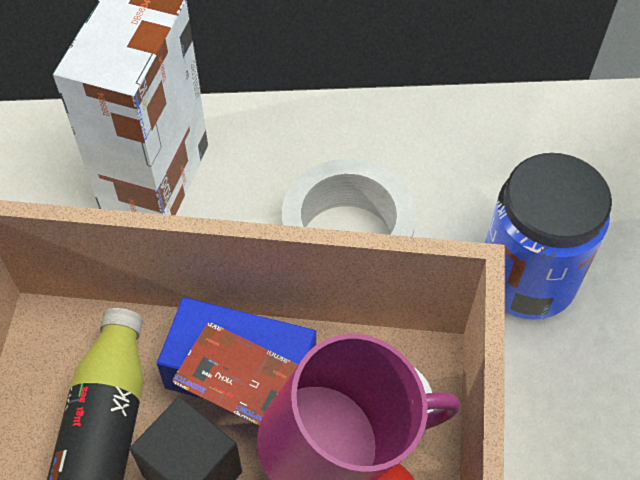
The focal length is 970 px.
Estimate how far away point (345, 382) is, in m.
0.640
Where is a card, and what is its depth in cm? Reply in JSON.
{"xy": [233, 373], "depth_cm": 68.4}
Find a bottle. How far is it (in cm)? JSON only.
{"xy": [102, 404], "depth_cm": 67.6}
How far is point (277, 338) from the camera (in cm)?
70.5
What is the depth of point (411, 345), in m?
0.756
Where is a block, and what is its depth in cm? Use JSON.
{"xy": [185, 447], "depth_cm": 64.6}
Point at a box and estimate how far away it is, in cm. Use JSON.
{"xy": [135, 104], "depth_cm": 66.8}
